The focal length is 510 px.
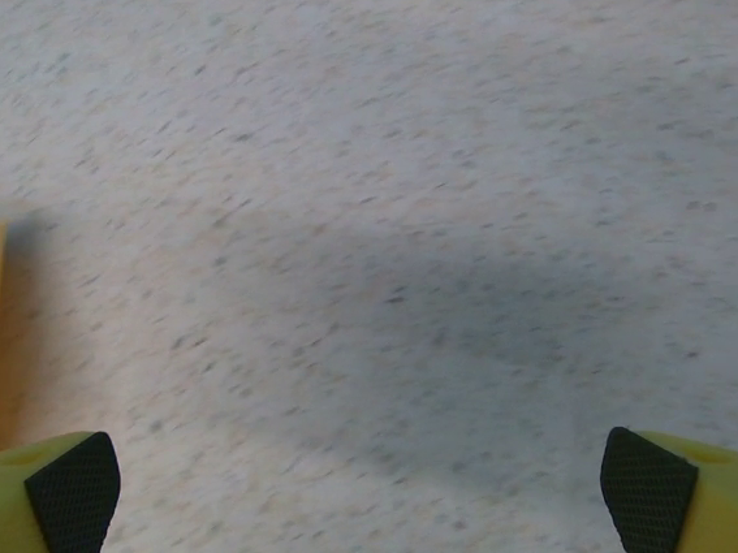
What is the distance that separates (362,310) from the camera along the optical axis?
0.201 metres

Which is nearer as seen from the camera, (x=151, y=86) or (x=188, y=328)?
(x=188, y=328)

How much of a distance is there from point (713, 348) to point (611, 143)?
9.4 centimetres

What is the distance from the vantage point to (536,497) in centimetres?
17.7

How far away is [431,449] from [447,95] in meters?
0.155

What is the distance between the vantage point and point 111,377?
0.192 metres

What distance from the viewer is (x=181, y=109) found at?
0.235 metres

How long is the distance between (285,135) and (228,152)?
2.7 centimetres

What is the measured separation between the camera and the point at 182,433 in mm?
185

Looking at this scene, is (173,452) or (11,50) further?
(11,50)

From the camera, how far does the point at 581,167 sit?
22.2 cm

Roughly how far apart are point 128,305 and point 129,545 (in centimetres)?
8.8

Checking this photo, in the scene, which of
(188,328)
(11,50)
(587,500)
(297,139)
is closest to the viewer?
(587,500)

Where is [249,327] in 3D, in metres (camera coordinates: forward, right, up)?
(0.199, -0.047, -0.020)

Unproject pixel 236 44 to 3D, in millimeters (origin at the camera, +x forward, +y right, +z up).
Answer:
(247, -66, 115)

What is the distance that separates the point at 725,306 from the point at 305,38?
218 millimetres

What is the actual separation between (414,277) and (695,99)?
6.16 inches

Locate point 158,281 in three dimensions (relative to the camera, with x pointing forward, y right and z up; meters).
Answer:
(0.206, -0.086, -0.002)

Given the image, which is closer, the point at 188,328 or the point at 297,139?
the point at 188,328

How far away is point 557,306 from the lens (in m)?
0.200

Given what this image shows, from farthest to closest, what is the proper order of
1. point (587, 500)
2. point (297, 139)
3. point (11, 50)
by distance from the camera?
1. point (11, 50)
2. point (297, 139)
3. point (587, 500)

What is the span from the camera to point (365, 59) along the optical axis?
0.242 metres

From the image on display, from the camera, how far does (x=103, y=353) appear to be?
196 millimetres
